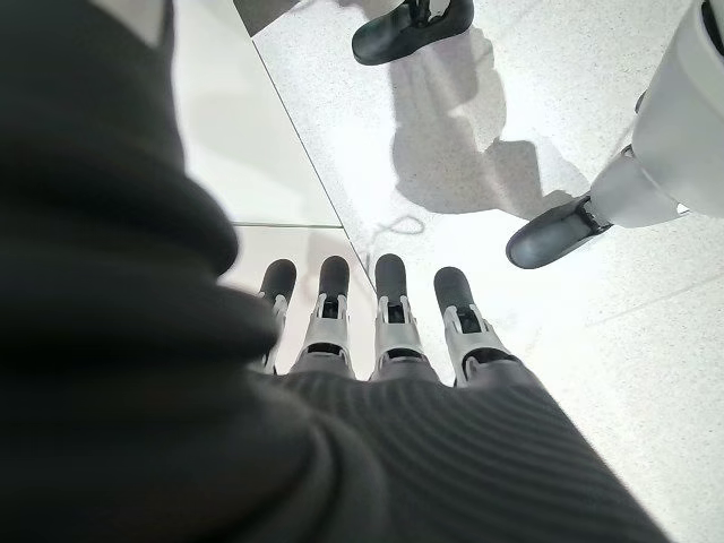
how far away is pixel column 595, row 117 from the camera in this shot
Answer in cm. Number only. 42.1
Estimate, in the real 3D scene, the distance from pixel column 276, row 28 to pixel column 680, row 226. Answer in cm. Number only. 63.6
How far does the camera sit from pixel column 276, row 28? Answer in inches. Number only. 21.3
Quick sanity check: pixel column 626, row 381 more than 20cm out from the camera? Yes.
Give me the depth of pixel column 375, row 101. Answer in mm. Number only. 504
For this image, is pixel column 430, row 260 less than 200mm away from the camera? No.
